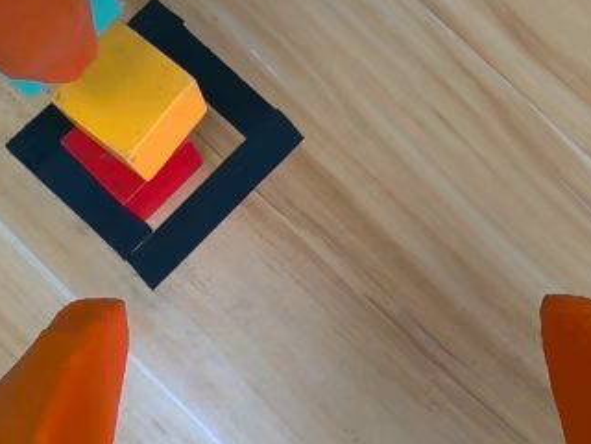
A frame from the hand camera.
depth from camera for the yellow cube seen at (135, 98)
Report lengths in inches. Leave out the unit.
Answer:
11
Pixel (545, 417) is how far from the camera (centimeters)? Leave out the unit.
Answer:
33
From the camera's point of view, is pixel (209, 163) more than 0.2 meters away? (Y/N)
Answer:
Y.
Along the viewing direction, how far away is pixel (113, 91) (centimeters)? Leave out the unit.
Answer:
27
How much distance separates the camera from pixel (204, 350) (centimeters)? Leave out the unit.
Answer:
34
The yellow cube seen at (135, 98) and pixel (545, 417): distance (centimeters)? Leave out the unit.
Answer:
23
